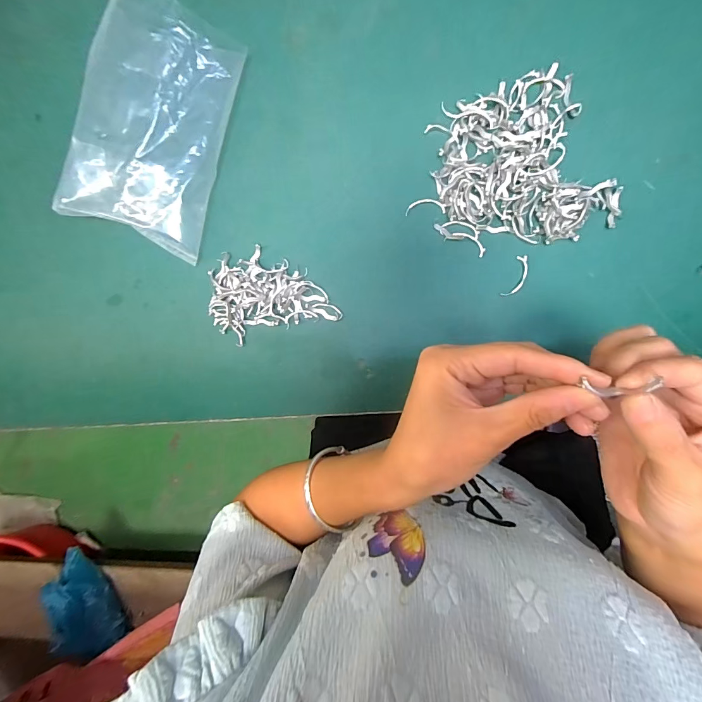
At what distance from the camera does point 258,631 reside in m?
0.212

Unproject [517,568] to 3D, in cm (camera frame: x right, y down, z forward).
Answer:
(9.9, 13.0, 21.6)

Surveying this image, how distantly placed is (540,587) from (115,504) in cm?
142.1

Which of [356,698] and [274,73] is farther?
[274,73]

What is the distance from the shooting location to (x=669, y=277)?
29.6 cm

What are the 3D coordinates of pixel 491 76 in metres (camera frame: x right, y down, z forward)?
(0.118, -0.230, 0.304)

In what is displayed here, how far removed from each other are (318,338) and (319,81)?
0.232 meters

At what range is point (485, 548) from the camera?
0.226 metres

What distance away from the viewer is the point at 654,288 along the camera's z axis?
298 millimetres

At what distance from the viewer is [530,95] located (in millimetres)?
299

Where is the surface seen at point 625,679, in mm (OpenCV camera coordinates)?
(132, 158, 174)

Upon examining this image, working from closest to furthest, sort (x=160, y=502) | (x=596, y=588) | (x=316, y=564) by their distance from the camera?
1. (x=596, y=588)
2. (x=316, y=564)
3. (x=160, y=502)

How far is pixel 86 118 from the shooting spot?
0.324 m

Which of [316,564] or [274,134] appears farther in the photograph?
[274,134]

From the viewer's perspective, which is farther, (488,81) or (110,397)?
(110,397)

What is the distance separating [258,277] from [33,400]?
11.63 inches

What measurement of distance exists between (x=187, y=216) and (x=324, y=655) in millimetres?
346

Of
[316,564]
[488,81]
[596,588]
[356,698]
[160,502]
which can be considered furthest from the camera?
[160,502]

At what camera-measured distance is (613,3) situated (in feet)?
0.949

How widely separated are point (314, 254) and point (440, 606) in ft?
0.933

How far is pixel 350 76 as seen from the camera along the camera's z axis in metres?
0.324

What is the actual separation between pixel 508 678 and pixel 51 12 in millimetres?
649

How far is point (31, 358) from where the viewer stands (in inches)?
15.57
